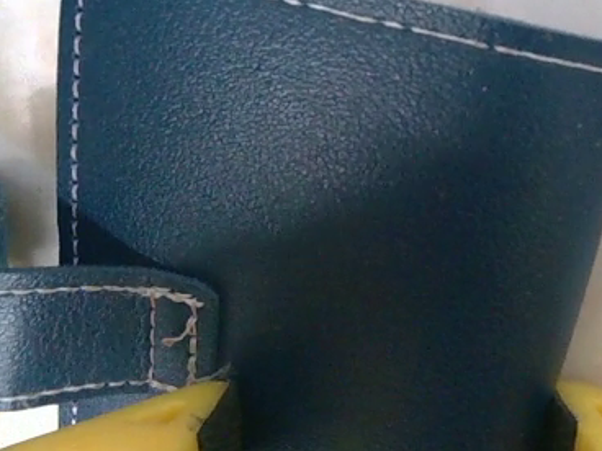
Query: Camera distance of point (195, 343)? I need it in inches.
Result: ~3.7 in
Query: depth of point (90, 200)
I need it in inches.
Result: ~3.8 in
Query: What's the depth of point (372, 218) in this frame? I need it in inches.
Result: ~3.1 in
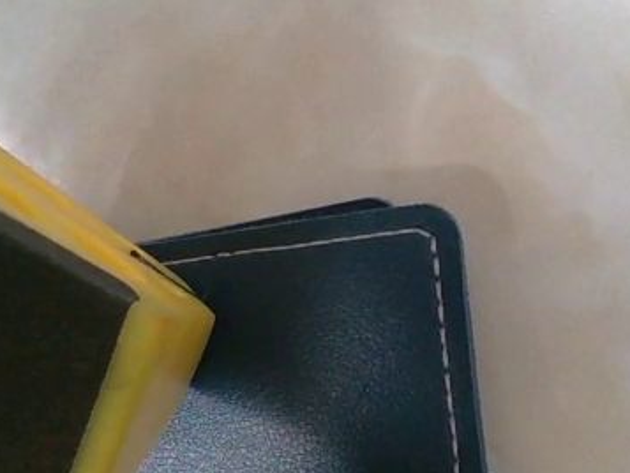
Query: Camera distance of point (292, 276)? I need it in inches.
Result: ~3.8 in
Query: depth of point (16, 13)
I need it in inches.
Result: ~5.0 in
Query: What's the depth of point (424, 90) in this frame? I need it in inches.
Result: ~4.0 in
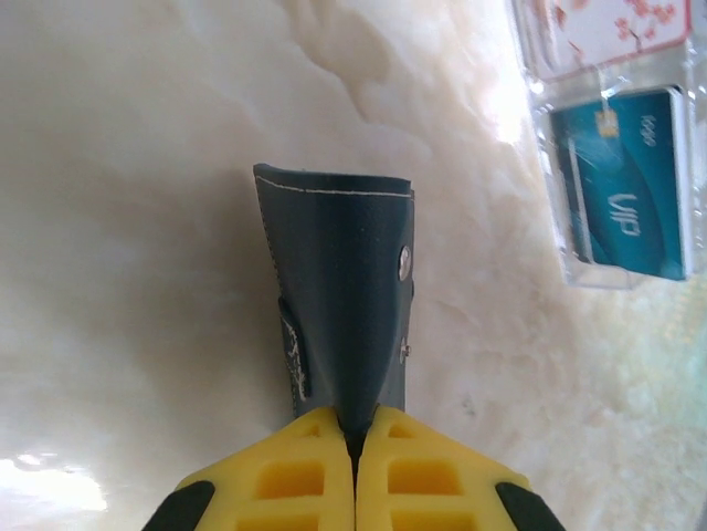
Query: Camera distance of point (273, 422)? I need it in inches.
Result: ~5.7 in
Query: depth of point (426, 152)
I need it in inches.
Result: ~6.7 in
Query: What's the depth of point (155, 214) in this frame? I need it in inches.
Result: ~4.6 in
